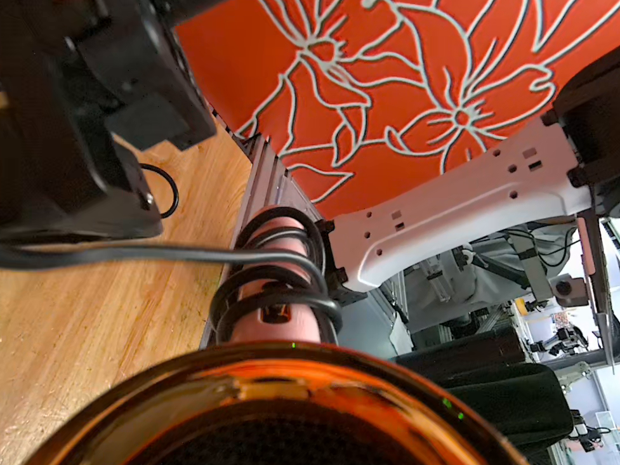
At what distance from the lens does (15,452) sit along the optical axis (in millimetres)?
255

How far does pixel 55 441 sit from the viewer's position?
63 millimetres

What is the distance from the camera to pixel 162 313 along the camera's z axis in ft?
1.311

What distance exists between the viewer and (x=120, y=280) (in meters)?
0.382

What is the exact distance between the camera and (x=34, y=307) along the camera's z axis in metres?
0.310

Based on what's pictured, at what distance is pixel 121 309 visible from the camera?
1.204 ft

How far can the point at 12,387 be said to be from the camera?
0.893 feet
